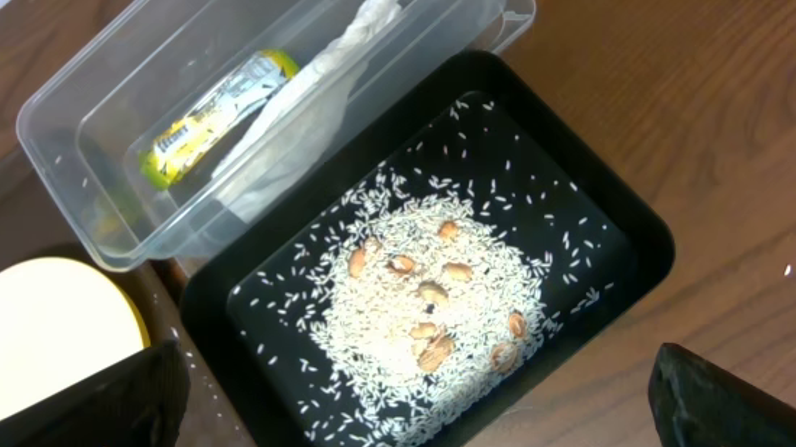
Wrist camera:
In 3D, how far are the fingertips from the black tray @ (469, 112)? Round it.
About 27 centimeters straight-line.
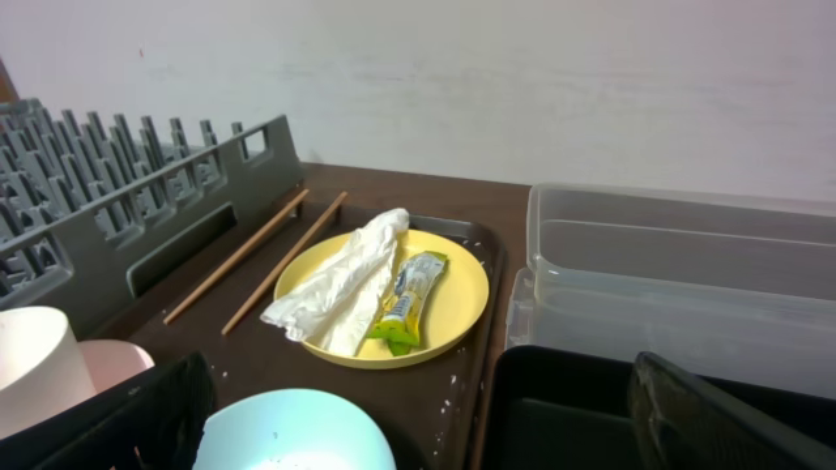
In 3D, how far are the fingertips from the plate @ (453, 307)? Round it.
About 27 centimeters straight-line.
